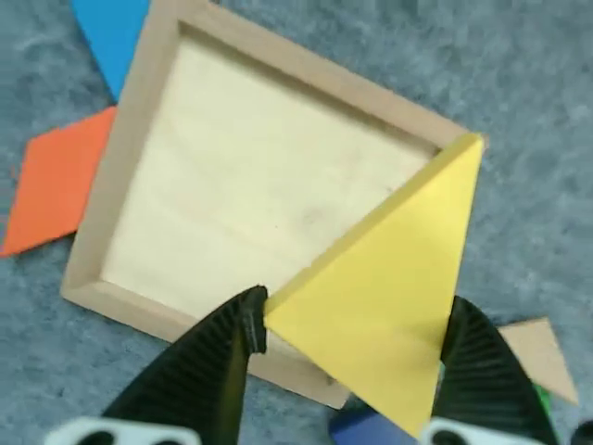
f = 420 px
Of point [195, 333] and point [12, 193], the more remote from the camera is point [12, 193].
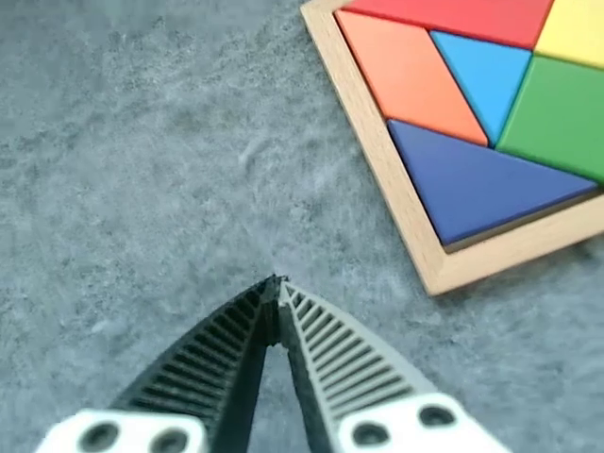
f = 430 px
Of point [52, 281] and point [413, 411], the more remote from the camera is point [52, 281].
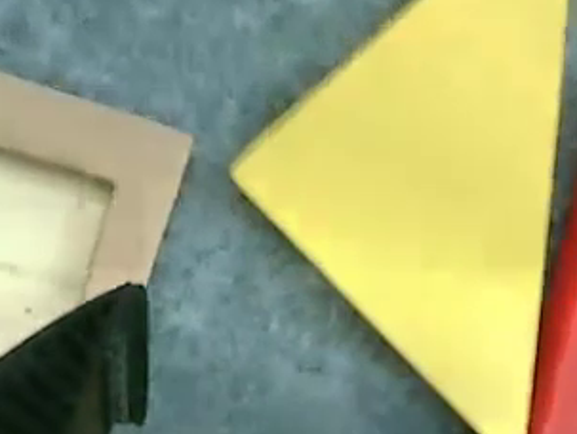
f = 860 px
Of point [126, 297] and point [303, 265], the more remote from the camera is point [303, 265].
